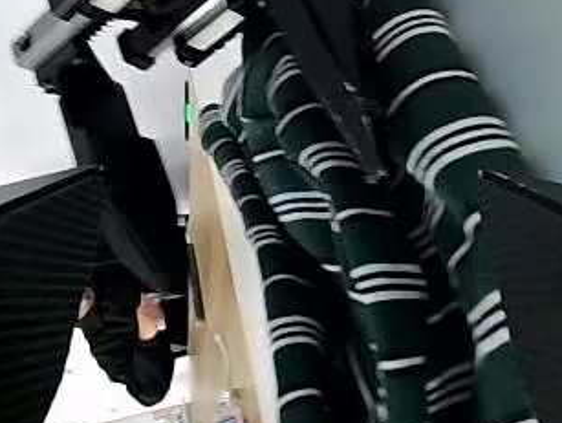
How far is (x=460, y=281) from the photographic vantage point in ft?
0.428

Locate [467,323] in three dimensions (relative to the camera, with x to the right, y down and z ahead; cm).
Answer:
(4.6, 2.7, 13.6)

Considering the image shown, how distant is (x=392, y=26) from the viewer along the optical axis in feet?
0.490

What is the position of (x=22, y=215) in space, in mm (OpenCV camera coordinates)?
(-34, 0, 76)

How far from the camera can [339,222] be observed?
0.149 metres

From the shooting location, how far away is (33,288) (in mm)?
79

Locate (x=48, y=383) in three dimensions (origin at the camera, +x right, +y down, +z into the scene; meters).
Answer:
(-0.033, 0.024, 0.084)

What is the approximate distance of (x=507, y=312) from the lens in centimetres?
8.9

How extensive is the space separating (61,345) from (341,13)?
0.344ft

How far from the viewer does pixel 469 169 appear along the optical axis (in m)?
0.129

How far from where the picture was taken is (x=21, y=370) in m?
0.076

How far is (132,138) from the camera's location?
7.88 inches

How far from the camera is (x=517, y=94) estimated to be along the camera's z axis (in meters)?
0.139

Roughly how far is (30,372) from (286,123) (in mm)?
107
